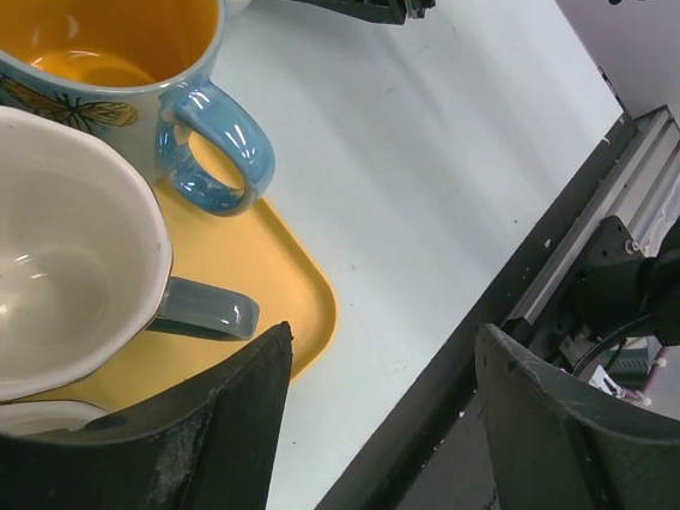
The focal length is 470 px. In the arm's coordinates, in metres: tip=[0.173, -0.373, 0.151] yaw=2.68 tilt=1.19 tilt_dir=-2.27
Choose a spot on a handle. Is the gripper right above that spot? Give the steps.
Handle: at (195, 309)
Going straight down, the gripper lands at: (258, 360)
Gap right in the picture ~ -0.051 m
Gap up in the picture ~ 0.009 m
Picture right, in the arm's axes = (cos(yaw), sin(yaw)) = (cos(2.68), sin(2.68)) = (-0.895, 0.445)
Picture up, in the arm's axes = (-sin(yaw), cos(yaw)) = (-0.445, -0.895)
Move = gap right * picture right + gap up * picture up = -0.051 * (-0.895, 0.445) + 0.009 * (-0.445, -0.895) = (0.042, -0.031) m
Goal = tip + move = (0.173, -0.373) + (0.042, -0.031) = (0.215, -0.404) m
Length of the move = sqrt(0.042**2 + (-0.031)**2) = 0.052 m
Lined up (within 0.02 m)? 0.052 >= 0.02, so no
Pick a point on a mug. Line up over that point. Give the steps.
Mug: at (113, 62)
Going straight down, the gripper lands at: (258, 360)
Gap right in the picture ~ -0.092 m
Gap up in the picture ~ 0.149 m
Picture right, in the arm's axes = (cos(yaw), sin(yaw)) = (cos(2.68), sin(2.68)) = (-0.895, 0.445)
Picture up, in the arm's axes = (-sin(yaw), cos(yaw)) = (-0.445, -0.895)
Move = gap right * picture right + gap up * picture up = -0.092 * (-0.895, 0.445) + 0.149 * (-0.445, -0.895) = (0.016, -0.174) m
Goal = tip + move = (0.173, -0.373) + (0.016, -0.174) = (0.189, -0.547) m
Length of the move = sqrt(0.016**2 + (-0.174)**2) = 0.175 m
Lined up to begin with (within 0.02 m)? 0.175 >= 0.02, so no
